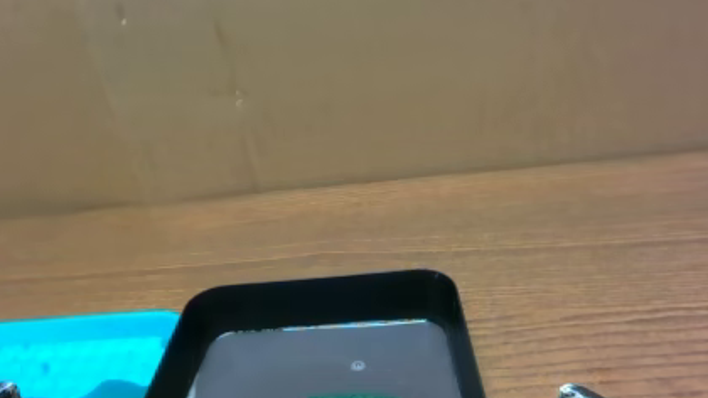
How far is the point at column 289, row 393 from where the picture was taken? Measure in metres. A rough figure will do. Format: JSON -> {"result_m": 0.34}
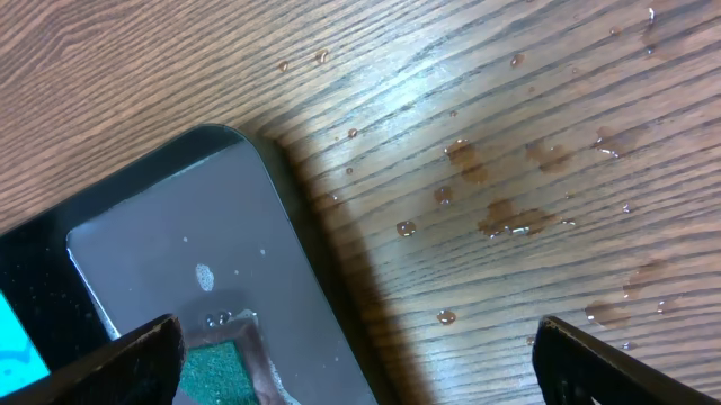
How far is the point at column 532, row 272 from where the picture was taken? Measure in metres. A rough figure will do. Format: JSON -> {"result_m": 0.18}
